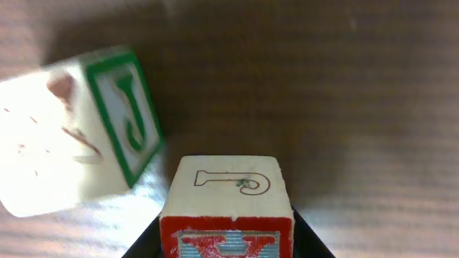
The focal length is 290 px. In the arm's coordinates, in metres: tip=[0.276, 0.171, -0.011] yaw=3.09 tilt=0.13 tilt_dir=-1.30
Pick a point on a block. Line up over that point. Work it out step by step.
Block: at (227, 221)
Going straight down, the gripper lands at: (223, 222)
Gap right in the image ≈ 0.003 m
Gap up in the image ≈ 0.020 m
Image right, in the arm's axes = (cos(yaw), sin(yaw)) = (cos(3.09), sin(3.09)) = (-0.999, 0.052)
Image up, in the arm's axes = (-sin(yaw), cos(yaw)) = (-0.052, -0.999)
Move = gap right · image right + gap up · image up = 0.003 · (-0.999, 0.052) + 0.020 · (-0.052, -0.999) = (-0.004, -0.020) m
Target = tip + move = (0.276, 0.171) + (-0.004, -0.020) = (0.272, 0.151) m
Distance to move = √((-0.004)² + (-0.020)²) = 0.02040 m
Lined up to begin with (within 0.02 m)? 0.02040 ≥ 0.02, so no
